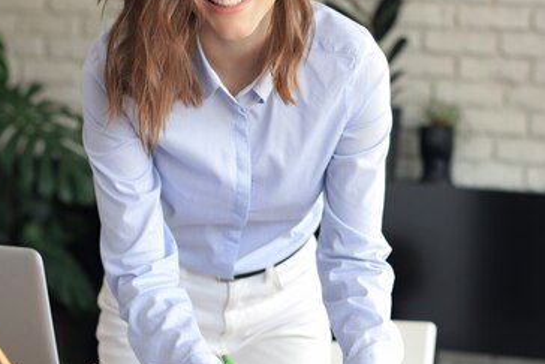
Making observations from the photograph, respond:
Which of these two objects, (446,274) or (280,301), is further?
(446,274)

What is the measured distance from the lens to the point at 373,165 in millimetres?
2098

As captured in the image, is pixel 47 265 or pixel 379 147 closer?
pixel 379 147

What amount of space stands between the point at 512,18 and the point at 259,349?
2.39 meters

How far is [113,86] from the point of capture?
1.96m

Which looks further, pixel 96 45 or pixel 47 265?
pixel 47 265

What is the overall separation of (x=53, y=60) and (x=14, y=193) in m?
0.61

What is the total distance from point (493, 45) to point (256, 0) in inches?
105

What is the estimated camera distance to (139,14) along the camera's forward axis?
1937mm

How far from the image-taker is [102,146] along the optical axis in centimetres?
199

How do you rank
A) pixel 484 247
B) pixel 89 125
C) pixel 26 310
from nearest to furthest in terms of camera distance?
pixel 26 310, pixel 89 125, pixel 484 247

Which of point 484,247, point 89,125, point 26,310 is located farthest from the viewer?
point 484,247

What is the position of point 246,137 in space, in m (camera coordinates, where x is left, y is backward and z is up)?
(0.04, -2.12, 0.07)

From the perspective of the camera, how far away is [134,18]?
1954 millimetres

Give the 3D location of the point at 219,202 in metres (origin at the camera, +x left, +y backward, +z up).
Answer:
(0.08, -2.16, -0.03)

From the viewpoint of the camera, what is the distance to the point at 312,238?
2.40 meters

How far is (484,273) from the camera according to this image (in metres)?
4.29

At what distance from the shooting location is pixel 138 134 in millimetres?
1998

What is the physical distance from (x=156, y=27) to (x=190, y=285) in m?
0.50

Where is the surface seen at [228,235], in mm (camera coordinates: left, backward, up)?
(68, -2207, -83)

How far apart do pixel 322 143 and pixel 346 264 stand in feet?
0.60

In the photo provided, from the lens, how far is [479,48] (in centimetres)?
446

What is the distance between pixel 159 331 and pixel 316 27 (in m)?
0.51
